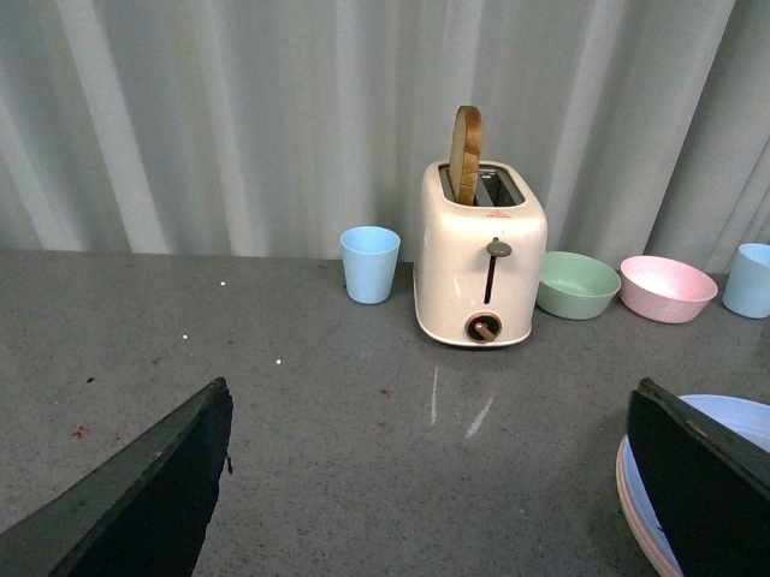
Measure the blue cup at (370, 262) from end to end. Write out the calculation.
True size: about 10.3 cm
Endpoints: (370, 226), (370, 303)
Apparent size = 303 - 226 = 77 px
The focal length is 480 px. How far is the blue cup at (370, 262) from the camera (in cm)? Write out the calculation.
Distance from the camera = focal length * true size / apparent size = 480 * 10.3 / 77 = 64.2 cm
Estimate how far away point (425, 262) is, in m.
0.54
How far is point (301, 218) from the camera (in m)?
0.74
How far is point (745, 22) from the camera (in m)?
0.56
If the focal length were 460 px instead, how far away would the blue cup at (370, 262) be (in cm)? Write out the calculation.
Distance from the camera = focal length * true size / apparent size = 460 * 10.3 / 77 = 61.5 cm
